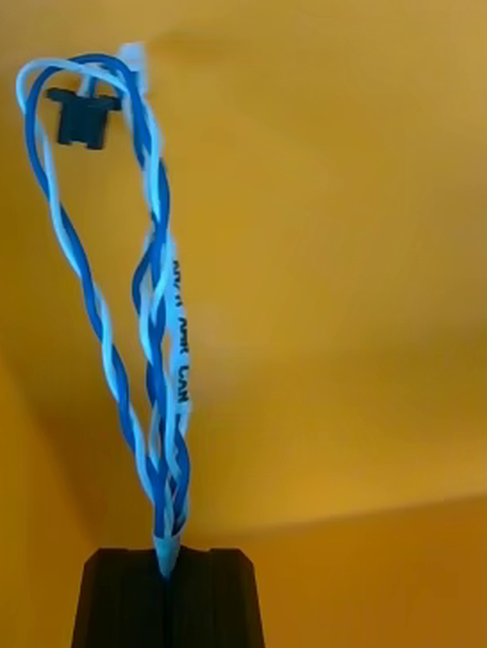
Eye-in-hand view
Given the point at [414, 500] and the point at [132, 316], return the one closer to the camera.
point at [132, 316]
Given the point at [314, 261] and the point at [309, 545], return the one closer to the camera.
point at [314, 261]
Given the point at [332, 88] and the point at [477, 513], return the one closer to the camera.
point at [332, 88]
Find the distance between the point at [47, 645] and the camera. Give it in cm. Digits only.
17.1
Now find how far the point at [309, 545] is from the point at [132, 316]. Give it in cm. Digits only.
7.7
